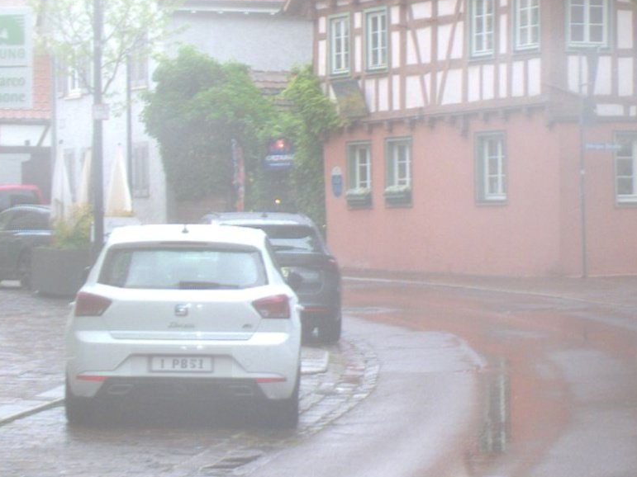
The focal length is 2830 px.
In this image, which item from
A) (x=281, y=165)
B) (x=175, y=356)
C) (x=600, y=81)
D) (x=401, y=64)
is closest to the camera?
(x=175, y=356)

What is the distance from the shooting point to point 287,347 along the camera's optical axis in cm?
2001

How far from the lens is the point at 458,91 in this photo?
5230cm

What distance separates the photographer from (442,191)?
53195mm

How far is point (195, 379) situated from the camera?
20.0 metres

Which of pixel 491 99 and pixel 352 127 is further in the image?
pixel 352 127

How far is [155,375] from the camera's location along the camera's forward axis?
19955mm

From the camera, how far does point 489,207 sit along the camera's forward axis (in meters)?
51.5

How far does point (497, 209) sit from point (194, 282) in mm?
31696

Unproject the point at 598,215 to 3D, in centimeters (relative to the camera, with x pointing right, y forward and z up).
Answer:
(482, 4893, 38)

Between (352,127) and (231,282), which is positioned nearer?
(231,282)

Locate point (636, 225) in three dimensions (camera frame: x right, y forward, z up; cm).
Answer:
(551, 4925, 22)

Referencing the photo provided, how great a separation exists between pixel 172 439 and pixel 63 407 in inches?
90.3

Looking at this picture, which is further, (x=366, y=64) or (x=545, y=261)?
(x=366, y=64)

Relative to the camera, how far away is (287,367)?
19978mm

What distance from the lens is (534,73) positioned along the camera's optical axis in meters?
49.9

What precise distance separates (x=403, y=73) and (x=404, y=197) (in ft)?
7.88

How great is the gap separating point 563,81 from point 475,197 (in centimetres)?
386

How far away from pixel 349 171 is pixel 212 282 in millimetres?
36801

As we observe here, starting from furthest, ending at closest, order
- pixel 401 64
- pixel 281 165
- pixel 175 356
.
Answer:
1. pixel 281 165
2. pixel 401 64
3. pixel 175 356

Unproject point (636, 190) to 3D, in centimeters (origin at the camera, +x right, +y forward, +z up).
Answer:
(550, 4919, 83)

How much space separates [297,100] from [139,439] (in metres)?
41.4

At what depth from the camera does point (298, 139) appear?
59.0 meters
